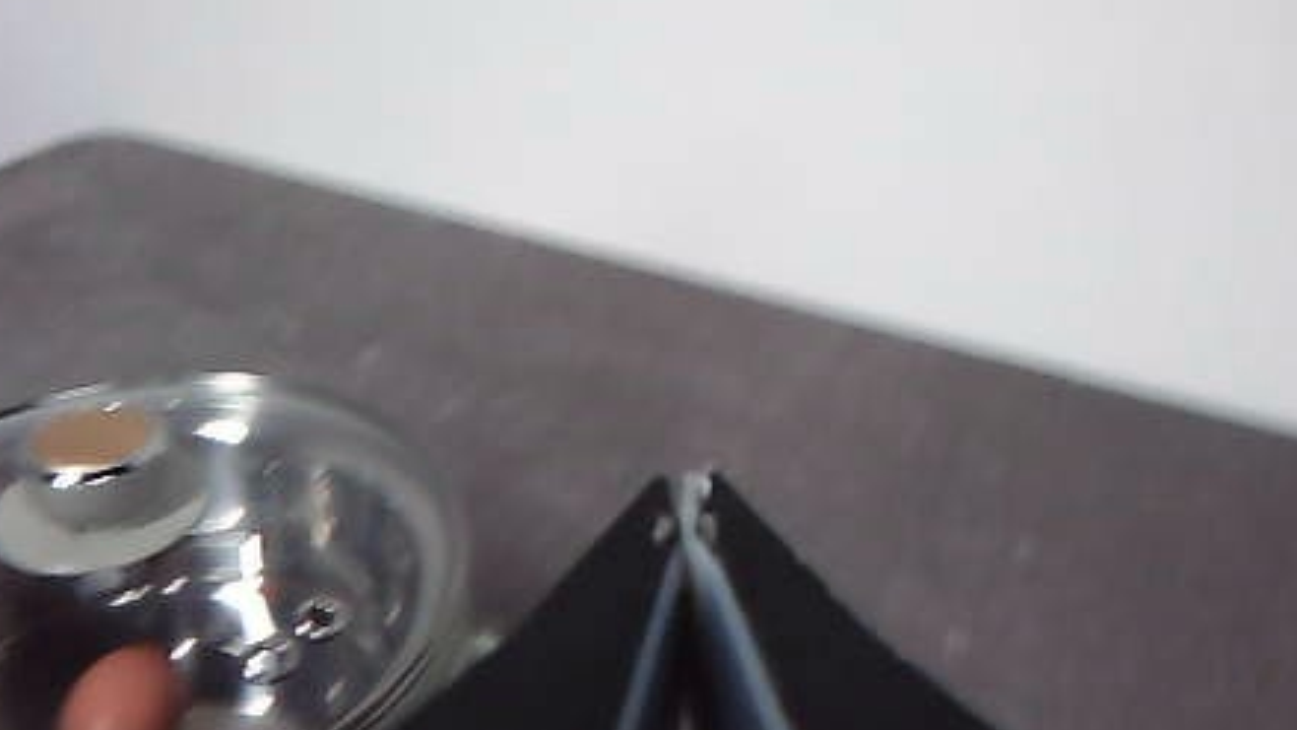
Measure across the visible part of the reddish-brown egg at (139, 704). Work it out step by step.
True size ≈ 4.1 cm
Opposite edges: (63, 704), (184, 704)
Apparent size = 184 - 63 = 121 px
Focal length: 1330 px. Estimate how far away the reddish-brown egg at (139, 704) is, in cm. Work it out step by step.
Depth = focal length * true size / apparent size = 1330 * 4.1 / 121 = 45.1 cm
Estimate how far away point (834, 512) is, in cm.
72.9
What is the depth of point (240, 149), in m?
1.072
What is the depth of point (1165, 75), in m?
0.766
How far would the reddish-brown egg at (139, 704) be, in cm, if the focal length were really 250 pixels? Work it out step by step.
Depth = focal length * true size / apparent size = 250 * 4.1 / 121 = 8.5 cm
